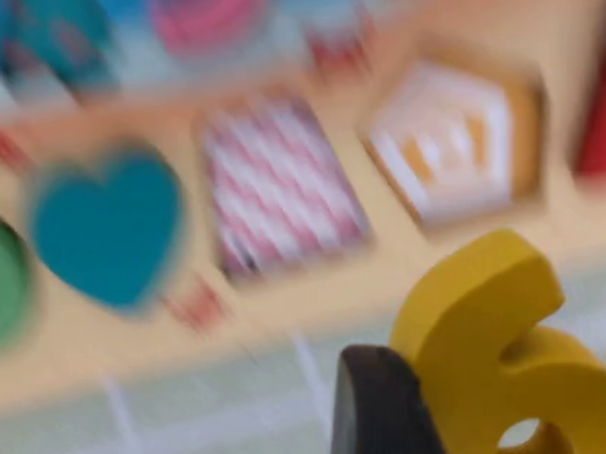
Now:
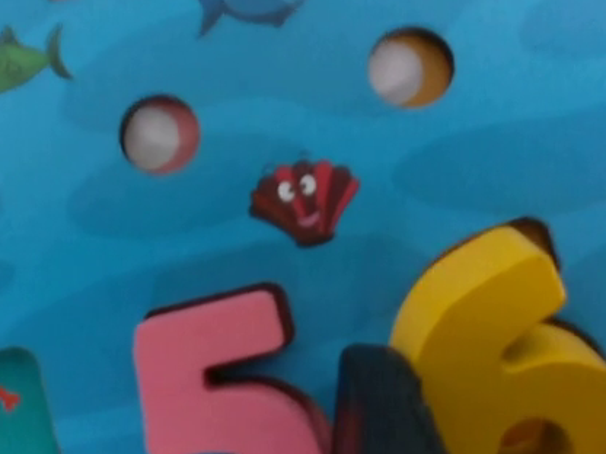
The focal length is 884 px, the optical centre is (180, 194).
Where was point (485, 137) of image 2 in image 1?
out of view
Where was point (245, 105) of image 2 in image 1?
out of view
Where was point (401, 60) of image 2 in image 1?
out of view
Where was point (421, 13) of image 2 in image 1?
out of view
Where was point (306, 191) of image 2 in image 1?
out of view
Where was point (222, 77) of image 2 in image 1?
out of view
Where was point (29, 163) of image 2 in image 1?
out of view
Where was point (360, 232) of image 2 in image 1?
out of view
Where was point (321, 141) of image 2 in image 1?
out of view
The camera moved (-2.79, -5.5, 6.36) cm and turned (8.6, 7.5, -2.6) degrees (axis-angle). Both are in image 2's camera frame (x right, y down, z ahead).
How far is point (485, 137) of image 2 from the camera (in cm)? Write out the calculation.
Same point in image 1: out of view, so can't triangulate
Depth by eye: about 13.2 cm
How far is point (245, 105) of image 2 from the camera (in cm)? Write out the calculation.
Same point in image 1: out of view, so can't triangulate
Depth by eye: about 13.6 cm
